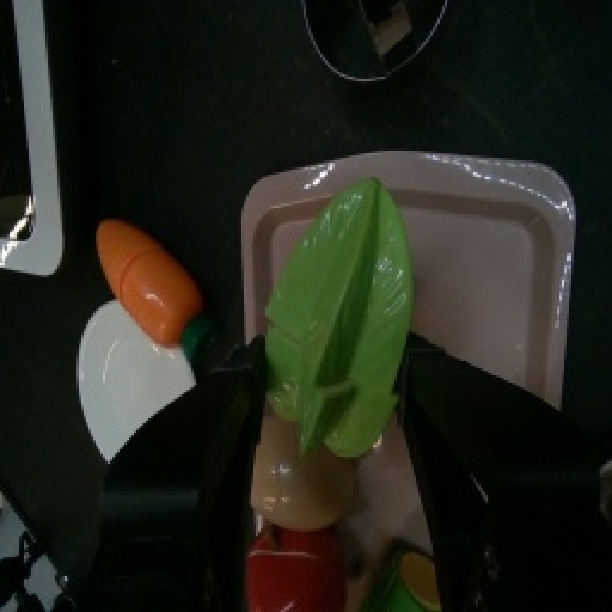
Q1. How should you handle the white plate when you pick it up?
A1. Grip it gently by the rim and keep it level.

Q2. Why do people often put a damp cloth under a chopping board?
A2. It stops the board from sliding around while they cut.

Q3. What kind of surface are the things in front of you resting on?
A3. They are resting on a dark, nearly black surface.

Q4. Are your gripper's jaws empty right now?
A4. No, they aren't.

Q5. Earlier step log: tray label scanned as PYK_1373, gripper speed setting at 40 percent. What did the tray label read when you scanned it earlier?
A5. The tray label read PYK_1373.

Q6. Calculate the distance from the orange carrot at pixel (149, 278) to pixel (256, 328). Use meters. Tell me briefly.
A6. Going straight from the orange carrot at pixel (149, 278) to pixel (256, 328) covers 0.064 m.

